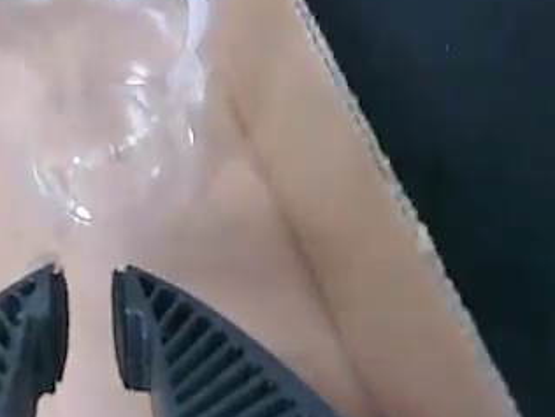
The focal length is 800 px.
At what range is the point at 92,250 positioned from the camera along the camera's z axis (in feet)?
0.529

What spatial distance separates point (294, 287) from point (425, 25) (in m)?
0.072

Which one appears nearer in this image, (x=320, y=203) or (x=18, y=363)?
(x=18, y=363)

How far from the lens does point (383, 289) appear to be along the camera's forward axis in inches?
5.44

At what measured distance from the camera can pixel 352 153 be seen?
13.3 cm

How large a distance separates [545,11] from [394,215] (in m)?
0.096

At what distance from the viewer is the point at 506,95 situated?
0.190m

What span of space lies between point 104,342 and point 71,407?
0.014 m

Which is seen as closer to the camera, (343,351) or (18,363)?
(18,363)

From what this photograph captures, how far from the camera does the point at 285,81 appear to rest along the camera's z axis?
0.488ft

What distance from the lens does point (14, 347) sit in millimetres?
106

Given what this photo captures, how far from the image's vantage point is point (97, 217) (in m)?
0.164

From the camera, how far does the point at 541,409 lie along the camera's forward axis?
168mm

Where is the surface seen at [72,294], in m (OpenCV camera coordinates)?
(-0.041, 0.018, 0.158)

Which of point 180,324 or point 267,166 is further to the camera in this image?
point 267,166

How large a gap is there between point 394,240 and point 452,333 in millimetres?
16

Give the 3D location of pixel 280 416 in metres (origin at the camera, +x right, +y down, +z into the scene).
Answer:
(0.000, 0.025, 0.099)

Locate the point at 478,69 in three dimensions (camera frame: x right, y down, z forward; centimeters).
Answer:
(4.5, -3.2, 19.1)

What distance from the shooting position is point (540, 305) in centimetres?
17.5

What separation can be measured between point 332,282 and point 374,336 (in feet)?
0.048

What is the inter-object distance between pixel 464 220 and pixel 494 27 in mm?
49
